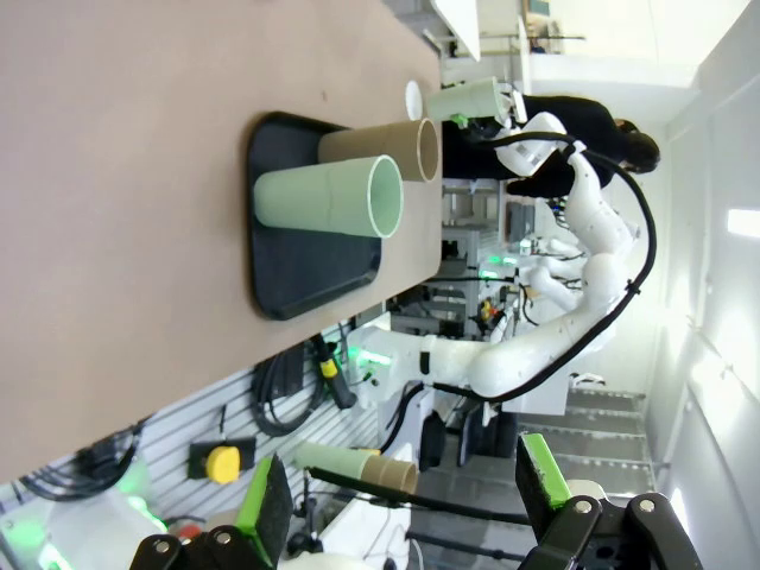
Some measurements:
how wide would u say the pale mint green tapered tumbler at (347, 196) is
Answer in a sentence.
It measures about 0.070m.

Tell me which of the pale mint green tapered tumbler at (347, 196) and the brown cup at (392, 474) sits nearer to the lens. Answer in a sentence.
The pale mint green tapered tumbler is in front.

